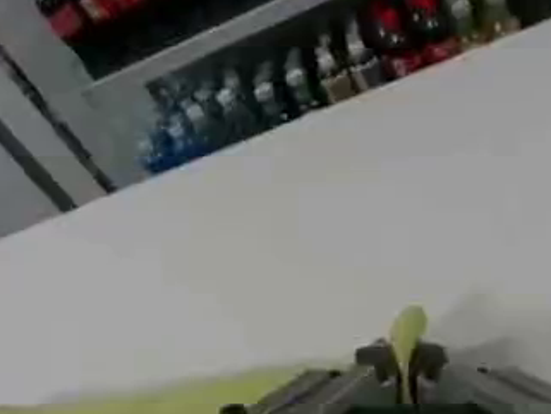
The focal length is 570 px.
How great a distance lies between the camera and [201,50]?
3.835 ft

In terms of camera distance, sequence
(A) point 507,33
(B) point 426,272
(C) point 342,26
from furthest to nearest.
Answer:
(C) point 342,26, (A) point 507,33, (B) point 426,272

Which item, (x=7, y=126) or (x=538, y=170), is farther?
(x=7, y=126)

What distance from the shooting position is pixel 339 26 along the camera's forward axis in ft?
4.270

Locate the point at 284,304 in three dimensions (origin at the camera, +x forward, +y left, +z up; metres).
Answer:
(0.293, -0.005, -0.050)

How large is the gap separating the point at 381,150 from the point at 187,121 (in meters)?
1.001

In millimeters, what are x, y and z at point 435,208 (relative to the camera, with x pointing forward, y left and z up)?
(291, -84, -1)

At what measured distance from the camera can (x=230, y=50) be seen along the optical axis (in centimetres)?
137.3

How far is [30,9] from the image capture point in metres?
1.307

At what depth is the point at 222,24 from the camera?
44.99 inches

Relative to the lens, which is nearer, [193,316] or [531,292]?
[531,292]

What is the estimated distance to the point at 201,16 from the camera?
1.183m

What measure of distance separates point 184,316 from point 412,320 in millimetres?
143

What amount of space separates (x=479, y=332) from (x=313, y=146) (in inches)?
8.99

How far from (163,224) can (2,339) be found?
0.419ft

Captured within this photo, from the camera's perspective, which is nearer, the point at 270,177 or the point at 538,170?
the point at 538,170

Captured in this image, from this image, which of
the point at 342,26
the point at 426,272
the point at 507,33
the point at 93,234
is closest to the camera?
the point at 426,272

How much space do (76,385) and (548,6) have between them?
99.5 centimetres

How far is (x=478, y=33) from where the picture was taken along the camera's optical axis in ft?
3.644

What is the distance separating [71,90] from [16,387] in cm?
107.5

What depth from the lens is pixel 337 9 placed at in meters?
1.306

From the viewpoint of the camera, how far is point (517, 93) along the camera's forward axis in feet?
1.110

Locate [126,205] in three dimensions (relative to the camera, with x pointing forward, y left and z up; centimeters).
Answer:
(49.9, 11.9, 0.1)
